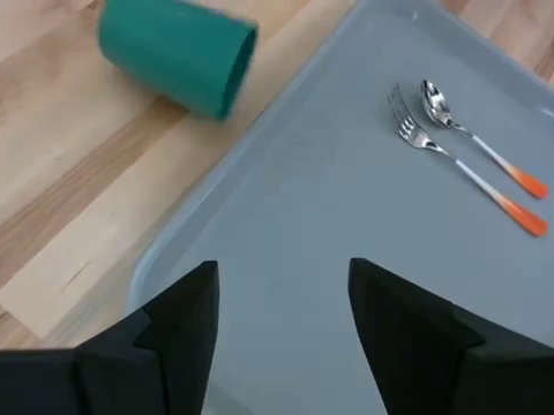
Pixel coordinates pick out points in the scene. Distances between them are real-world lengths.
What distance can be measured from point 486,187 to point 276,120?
0.716 ft

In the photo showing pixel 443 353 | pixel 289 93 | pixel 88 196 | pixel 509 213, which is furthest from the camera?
pixel 509 213

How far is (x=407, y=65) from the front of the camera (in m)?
0.404

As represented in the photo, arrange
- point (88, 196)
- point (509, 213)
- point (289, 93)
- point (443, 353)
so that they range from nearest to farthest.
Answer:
point (443, 353) < point (88, 196) < point (289, 93) < point (509, 213)

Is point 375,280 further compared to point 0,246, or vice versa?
point 0,246

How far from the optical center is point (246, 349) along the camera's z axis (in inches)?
10.61

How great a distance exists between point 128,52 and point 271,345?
9.38 inches

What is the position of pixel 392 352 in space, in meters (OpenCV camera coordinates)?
(0.025, 0.031, 0.082)

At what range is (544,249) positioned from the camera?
0.381m

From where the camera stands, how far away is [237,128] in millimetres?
323

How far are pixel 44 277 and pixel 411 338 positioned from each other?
254 millimetres

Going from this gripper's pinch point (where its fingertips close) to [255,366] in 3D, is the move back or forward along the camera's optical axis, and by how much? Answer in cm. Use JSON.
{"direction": "forward", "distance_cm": 15.8}

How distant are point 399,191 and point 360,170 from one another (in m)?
0.042

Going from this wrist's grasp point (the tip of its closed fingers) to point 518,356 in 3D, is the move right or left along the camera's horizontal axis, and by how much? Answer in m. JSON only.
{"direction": "right", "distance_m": 0.032}

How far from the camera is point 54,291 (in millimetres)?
245

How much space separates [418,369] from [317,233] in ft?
0.794

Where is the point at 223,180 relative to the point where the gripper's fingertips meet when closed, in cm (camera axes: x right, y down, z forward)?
(-4.4, -4.1, 17.7)

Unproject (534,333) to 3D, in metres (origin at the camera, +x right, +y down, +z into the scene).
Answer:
(0.230, 0.113, 0.349)

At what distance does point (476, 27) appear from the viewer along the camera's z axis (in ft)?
1.517

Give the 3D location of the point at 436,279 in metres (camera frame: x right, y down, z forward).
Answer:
(0.138, 0.063, 0.335)

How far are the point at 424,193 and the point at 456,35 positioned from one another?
0.197 meters

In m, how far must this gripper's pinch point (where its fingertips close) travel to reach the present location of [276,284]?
0.185

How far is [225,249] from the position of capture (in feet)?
0.942

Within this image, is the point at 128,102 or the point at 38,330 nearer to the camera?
the point at 38,330

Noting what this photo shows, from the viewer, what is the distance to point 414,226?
0.345m

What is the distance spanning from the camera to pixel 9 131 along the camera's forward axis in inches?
10.47

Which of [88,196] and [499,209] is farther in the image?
[499,209]
